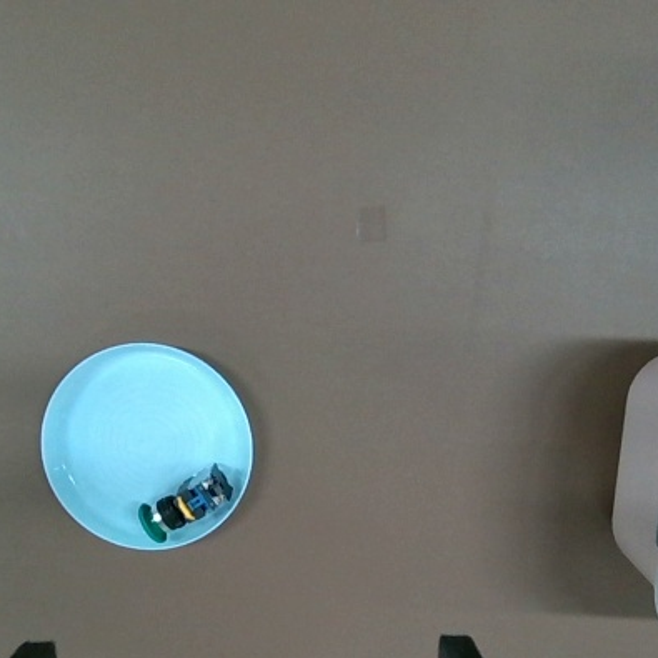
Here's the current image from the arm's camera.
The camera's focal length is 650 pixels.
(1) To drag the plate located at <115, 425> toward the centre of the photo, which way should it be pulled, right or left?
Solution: right
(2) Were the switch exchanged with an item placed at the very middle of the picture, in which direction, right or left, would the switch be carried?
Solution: right
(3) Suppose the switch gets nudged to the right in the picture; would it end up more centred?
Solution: yes
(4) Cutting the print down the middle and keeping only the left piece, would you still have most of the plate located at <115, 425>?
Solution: yes
